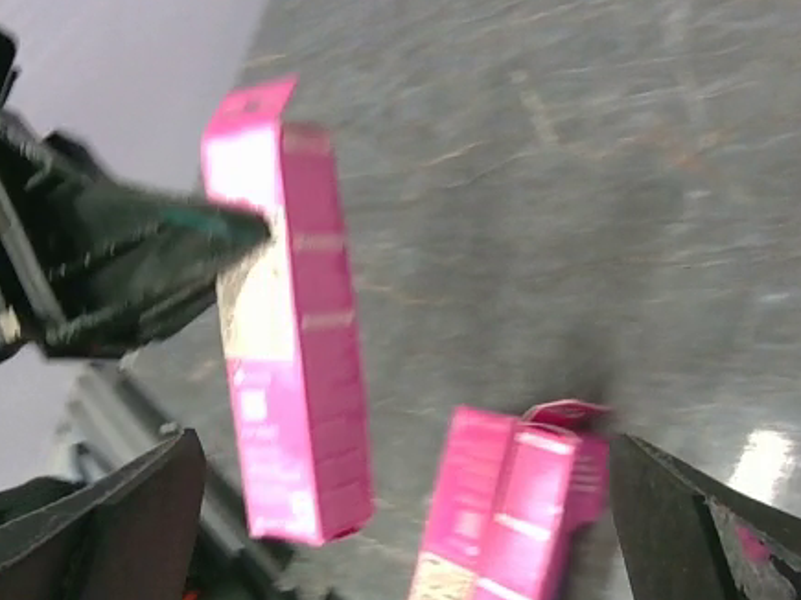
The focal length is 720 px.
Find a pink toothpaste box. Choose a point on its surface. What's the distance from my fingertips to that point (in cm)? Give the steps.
Where the fingertips would meet: pixel (405, 453), depth ~ 14.9 cm
Pink toothpaste box: pixel (284, 304), depth ~ 26.6 cm
Ahead = object depth - fingertip depth = 26.6 - 14.9 = 11.7 cm
Right of the fingertips ~ -4.6 cm
Down from the fingertips ~ -3.9 cm
Total distance = sqrt(ahead**2 + right**2 + down**2) = sqrt(11.7**2 + (-4.6)**2 + (-3.9)**2) = 13.2 cm
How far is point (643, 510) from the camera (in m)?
0.128
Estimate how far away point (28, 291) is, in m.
0.261
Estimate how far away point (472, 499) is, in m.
0.344
